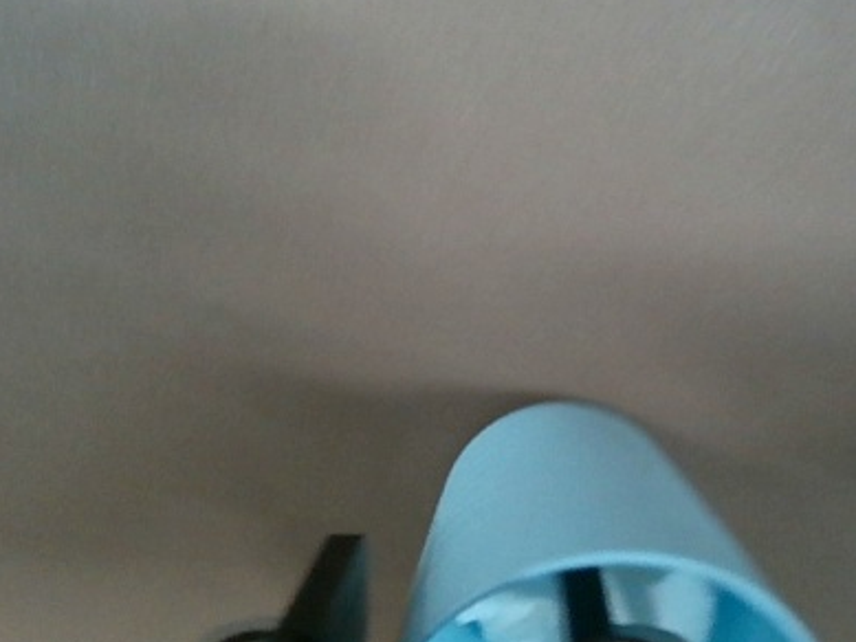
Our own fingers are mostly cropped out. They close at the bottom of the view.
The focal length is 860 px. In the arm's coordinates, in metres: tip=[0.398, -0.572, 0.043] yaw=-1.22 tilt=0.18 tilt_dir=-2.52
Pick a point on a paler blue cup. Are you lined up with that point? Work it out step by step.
Paler blue cup: at (562, 530)
Spot straight below the gripper: (461, 497)
Offset right in the image ≈ 0.018 m
Offset up in the image ≈ 0.031 m (measured parallel to the ground, though from here the point appears below the landing spot)
Image right, in the arm's axes = (cos(yaw), sin(yaw)) = (cos(-1.22), sin(-1.22)) = (0.344, -0.939)
Image up, in the arm's axes = (-sin(yaw), cos(yaw)) = (0.939, 0.344)
Move = offset right · image right + offset up · image up = 0.018 · (0.344, -0.939) + 0.031 · (0.939, 0.344) = (0.035, -0.006) m
Target = tip + move = (0.398, -0.572) + (0.035, -0.006) = (0.433, -0.578) m
Length of the move = √(0.035² + (-0.006)²) = 0.036 m
Lined up (within 0.02 m)? 0.036 ≥ 0.02, so no
